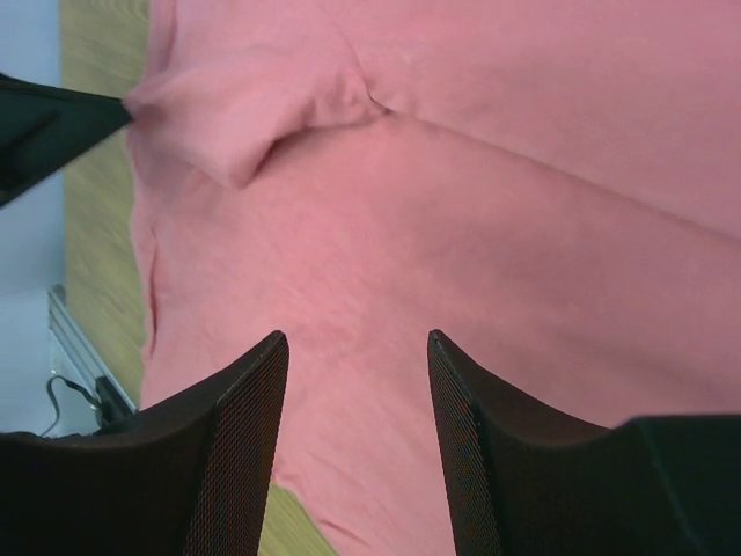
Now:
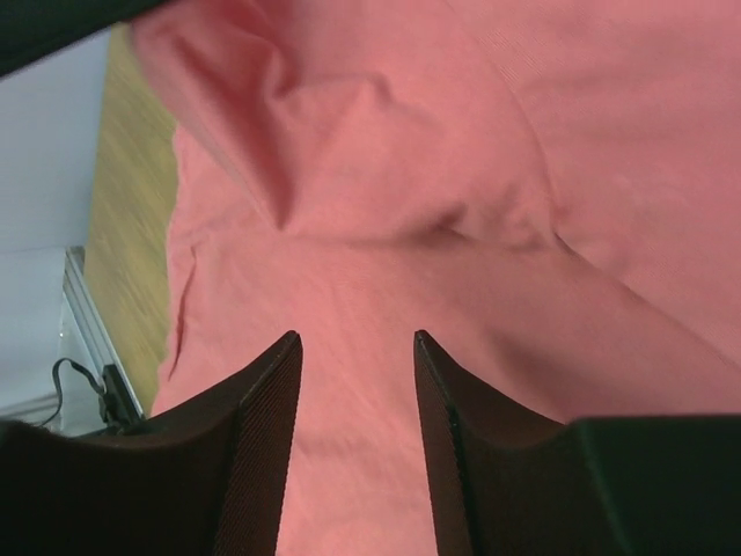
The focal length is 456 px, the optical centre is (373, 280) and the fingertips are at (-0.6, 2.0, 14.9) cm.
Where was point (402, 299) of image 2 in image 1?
[309, 202]
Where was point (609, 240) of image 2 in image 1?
[402, 90]
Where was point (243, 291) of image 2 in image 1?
[197, 248]
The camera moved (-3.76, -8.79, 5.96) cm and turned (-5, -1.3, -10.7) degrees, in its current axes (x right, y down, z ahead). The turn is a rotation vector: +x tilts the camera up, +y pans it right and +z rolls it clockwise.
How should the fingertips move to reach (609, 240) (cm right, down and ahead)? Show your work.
Same point in image 1: (402, 90)
Lens distortion: small
Without the rotation = (402, 90) rotated by (5, 1.3, 10.7) degrees = (454, 51)
Disparity in y = 51 - 240 = -189 px
Pixels from centre = 51 - 280 = -229 px
Depth = (focal length · move down - pixels from centre · move ahead) / disparity = (456 · (-8.79) - (-229) · 5.96) / (-189) = (-4008.24 - (-1364.84)) / (-189) = -2643.4 / (-189) = 14.0 cm
Right of the camera = (x - centre x) · depth / focal length = (609 - 373) · 14.0 / 456 = 7.2 cm
Down from the camera = (y - centre y) · depth / focal length = (240 - 280) · 14.0 / 456 = -1.2 cm
From the fingertips = (right, down, depth) - fingertips = (7.2, -1.2, 14.0) - (-0.6, 2.0, 14.9) = (7.8, -3.2, -0.9) cm
Is that point where the fingertips would close? no
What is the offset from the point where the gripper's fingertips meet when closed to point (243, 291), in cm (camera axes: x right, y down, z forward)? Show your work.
Same point in image 1: (197, 248)
Lens distortion: small
Without the rotation = (197, 248) rotated by (5, 1.3, 10.7) degrees = (219, 177)
Disparity in y = 177 - 291 = -114 px
Pixels from centre = 177 - 280 = -103 px
Depth = (focal length · move down - pixels from centre · move ahead) / disparity = (456 · (-8.79) - (-103) · 5.96) / (-114) = (-4008.24 - (-613.88)) / (-114) = -3394.36 / (-114) = 29.8 cm
Right of the camera = (x - centre x) · depth / focal length = (243 - 373) · 29.8 / 456 = -8.5 cm
Down from the camera = (y - centre y) · depth / focal length = (291 - 280) · 29.8 / 456 = 0.7 cm
From the fingertips = (right, down, depth) - fingertips = (-8.5, 0.7, 29.8) - (-0.6, 2.0, 14.9) = (-7.9, -1.3, 14.9) cm
Is that point where the fingertips would close? no
